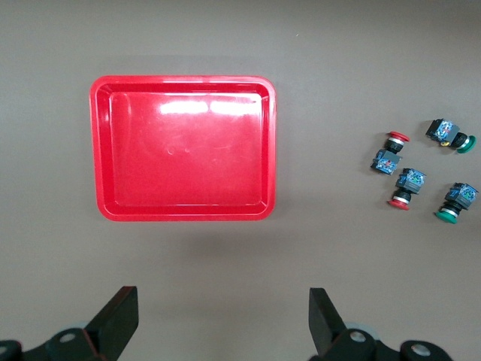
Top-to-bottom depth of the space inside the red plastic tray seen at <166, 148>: 2.9 cm
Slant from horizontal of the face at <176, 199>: 0 deg
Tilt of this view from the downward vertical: 8 deg
